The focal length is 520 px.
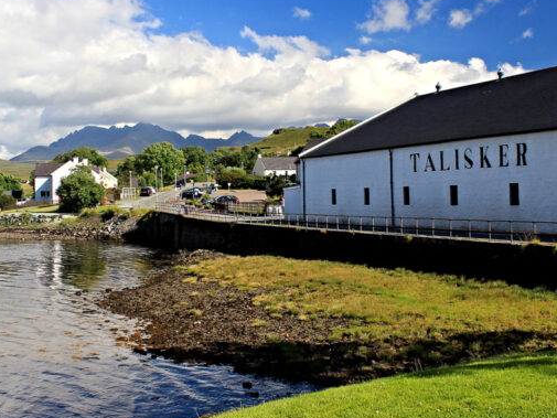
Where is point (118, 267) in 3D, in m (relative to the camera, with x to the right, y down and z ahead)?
(-12.48, 4.57, 39.59)

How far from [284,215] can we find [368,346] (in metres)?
27.9

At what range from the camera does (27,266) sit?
40254 millimetres

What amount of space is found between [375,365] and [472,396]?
6347mm

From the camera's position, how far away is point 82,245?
56261 mm

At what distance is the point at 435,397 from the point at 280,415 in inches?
106

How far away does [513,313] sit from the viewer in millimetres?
19171

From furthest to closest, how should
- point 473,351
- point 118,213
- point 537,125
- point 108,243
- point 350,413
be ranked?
point 118,213, point 108,243, point 537,125, point 473,351, point 350,413

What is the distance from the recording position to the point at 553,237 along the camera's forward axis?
27.4 metres

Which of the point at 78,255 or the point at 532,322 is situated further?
the point at 78,255

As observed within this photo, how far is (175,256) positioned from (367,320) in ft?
93.2

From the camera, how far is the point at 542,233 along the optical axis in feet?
94.0

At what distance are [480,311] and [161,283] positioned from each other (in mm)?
18300

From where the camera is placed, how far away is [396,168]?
122 feet

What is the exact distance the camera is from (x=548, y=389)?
9401mm

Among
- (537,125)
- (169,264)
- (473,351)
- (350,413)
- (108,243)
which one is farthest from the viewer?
(108,243)

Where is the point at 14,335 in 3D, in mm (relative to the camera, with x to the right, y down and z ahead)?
(-10646, 5142, 20106)

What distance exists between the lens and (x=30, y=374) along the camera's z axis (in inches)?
620

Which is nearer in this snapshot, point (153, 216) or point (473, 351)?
point (473, 351)

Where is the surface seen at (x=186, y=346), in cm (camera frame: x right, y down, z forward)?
(-333, 500, 1867)

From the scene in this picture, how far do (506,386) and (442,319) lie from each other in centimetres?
957

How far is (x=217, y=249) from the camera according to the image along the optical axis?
44579 millimetres
